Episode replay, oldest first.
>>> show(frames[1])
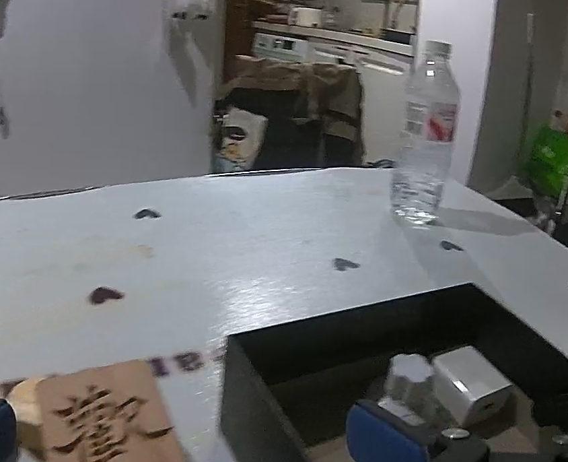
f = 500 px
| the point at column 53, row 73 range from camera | 111.1 cm |
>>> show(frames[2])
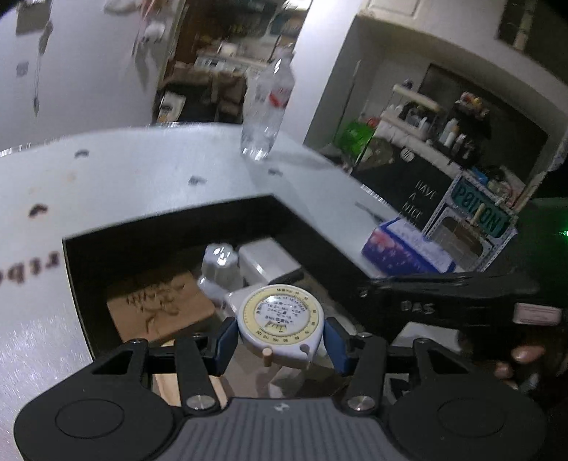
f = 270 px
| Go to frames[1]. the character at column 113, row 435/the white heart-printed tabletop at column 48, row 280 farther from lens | The white heart-printed tabletop |
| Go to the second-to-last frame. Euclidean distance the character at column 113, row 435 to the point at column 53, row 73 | 113.4 cm |
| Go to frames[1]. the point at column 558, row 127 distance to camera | 191.7 cm |
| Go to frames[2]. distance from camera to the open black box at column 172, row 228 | 20.0 cm |
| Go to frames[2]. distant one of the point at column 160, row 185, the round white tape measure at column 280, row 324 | The point at column 160, row 185 |
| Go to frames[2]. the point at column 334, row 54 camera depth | 148.5 cm |
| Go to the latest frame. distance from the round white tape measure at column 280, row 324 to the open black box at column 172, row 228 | 11.9 cm |
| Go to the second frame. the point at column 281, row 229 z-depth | 26.0 cm |
